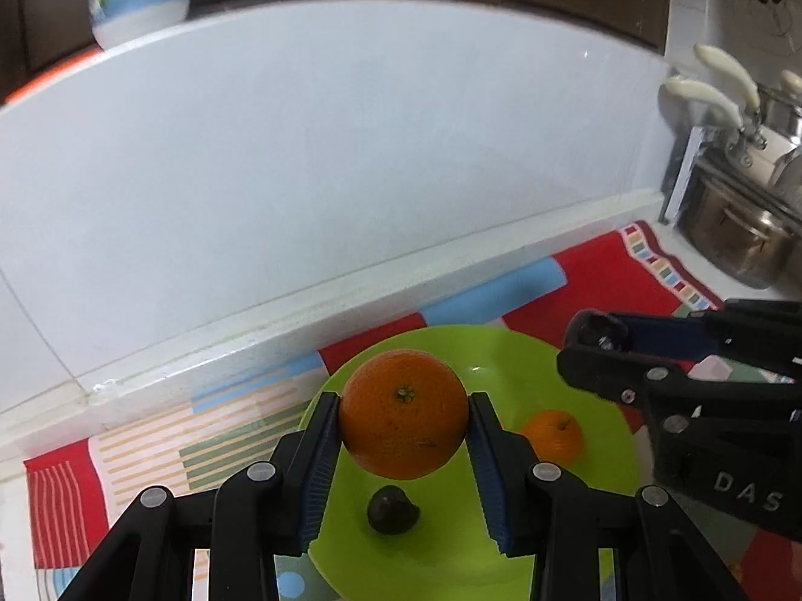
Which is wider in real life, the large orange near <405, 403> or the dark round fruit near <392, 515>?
the large orange
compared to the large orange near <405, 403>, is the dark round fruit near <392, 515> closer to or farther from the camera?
farther
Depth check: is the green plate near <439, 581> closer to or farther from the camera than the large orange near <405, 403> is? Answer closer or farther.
farther
